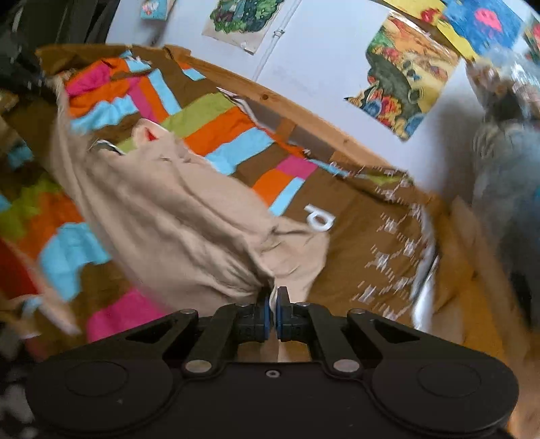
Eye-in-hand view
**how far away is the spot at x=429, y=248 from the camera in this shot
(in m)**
0.532

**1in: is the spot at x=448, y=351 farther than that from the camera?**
Yes

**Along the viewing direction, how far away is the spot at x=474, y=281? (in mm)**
363

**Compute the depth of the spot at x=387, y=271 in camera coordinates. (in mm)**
469

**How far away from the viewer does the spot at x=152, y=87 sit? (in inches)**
21.4

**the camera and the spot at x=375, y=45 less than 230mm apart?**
No

